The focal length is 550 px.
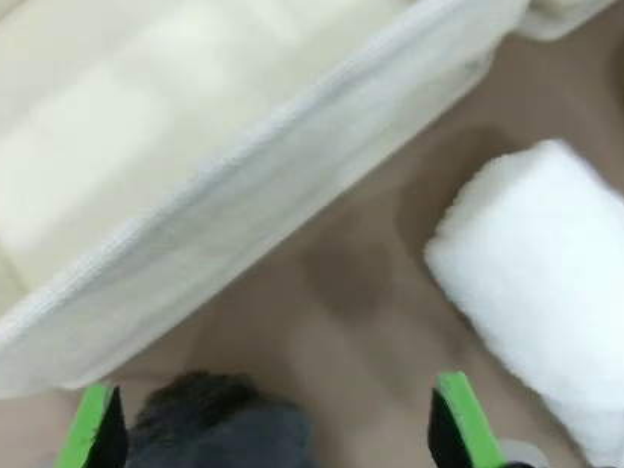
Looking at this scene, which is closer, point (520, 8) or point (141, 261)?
point (141, 261)

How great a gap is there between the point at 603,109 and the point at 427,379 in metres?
0.178

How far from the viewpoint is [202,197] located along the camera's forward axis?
13.2cm

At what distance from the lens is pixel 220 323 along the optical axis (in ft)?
0.845

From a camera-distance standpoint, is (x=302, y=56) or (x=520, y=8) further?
(x=302, y=56)

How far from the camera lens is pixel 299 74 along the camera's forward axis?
0.886ft

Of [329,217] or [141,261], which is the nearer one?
[141,261]

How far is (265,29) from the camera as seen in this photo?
273 mm

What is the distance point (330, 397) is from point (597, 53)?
0.243m

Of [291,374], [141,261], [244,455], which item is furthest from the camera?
[291,374]

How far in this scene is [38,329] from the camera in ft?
0.421

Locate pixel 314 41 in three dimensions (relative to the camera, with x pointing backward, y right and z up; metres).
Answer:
(-0.273, 0.002, 0.099)

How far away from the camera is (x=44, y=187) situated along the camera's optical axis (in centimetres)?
26.1

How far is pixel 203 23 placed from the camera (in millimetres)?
274

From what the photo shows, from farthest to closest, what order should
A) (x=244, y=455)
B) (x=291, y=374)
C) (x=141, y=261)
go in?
(x=291, y=374), (x=244, y=455), (x=141, y=261)

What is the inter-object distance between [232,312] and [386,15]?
0.567 feet

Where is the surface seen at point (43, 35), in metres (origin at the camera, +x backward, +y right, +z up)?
(-0.273, -0.152, 0.114)

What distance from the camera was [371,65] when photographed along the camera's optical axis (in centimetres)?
13.6

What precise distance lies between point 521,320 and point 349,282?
0.088 meters

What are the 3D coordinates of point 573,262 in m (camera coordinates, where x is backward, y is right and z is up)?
(-0.191, 0.099, -0.011)

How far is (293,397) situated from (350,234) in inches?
3.27

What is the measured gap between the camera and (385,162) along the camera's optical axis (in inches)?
10.59
